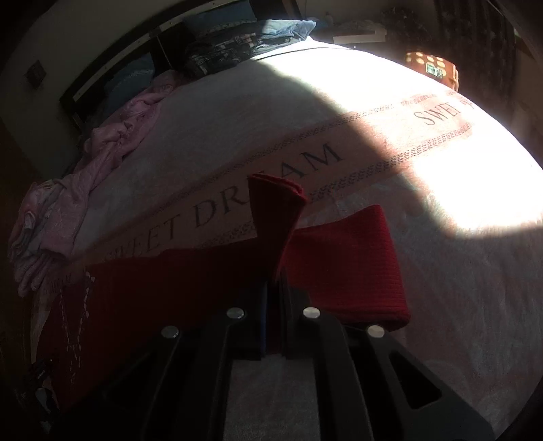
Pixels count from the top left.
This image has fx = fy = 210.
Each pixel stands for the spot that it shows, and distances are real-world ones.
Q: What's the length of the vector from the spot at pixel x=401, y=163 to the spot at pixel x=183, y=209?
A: 30.5 centimetres
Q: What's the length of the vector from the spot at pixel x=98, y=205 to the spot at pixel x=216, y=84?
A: 56.8 centimetres
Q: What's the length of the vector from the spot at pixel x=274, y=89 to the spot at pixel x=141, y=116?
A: 60.2 centimetres
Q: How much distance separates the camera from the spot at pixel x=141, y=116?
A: Approximately 65.4 centimetres.
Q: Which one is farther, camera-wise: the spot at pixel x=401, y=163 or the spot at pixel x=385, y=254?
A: The spot at pixel x=401, y=163 is deeper.
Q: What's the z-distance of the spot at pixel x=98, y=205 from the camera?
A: Roughly 42.0 centimetres from the viewpoint.
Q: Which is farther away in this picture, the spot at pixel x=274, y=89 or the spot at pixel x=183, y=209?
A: I think the spot at pixel x=274, y=89.
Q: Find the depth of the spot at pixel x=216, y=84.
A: That's 61.9 centimetres.
